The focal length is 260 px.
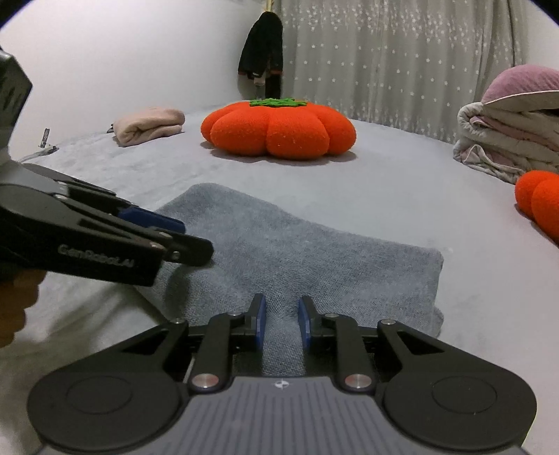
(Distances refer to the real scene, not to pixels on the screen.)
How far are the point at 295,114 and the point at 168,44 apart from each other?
6.354 ft

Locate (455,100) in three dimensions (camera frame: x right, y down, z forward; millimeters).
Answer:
(1502, -1224, 1621)

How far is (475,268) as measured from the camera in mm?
239

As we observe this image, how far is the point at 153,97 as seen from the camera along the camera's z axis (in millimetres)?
1657

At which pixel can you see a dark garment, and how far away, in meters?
(262, 52), 2.086 meters

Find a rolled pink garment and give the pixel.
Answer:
(150, 126)

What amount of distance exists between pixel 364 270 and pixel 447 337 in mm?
97

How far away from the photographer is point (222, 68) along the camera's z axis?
2.103 m

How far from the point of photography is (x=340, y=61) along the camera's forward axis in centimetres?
199.5

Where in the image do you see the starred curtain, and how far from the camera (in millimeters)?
[401, 59], 1689 millimeters

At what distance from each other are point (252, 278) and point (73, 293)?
0.178 meters

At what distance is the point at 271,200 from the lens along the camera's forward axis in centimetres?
35.3

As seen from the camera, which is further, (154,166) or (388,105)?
(388,105)

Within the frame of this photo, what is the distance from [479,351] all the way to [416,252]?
105 millimetres

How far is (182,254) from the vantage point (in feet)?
0.478

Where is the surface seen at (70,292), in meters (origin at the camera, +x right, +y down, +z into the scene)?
(-0.196, 0.046, 0.181)

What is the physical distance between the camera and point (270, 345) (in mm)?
126

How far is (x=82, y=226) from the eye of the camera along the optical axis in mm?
86

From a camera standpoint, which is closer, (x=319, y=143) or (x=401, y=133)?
(x=319, y=143)

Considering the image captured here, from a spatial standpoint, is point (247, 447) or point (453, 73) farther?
point (453, 73)
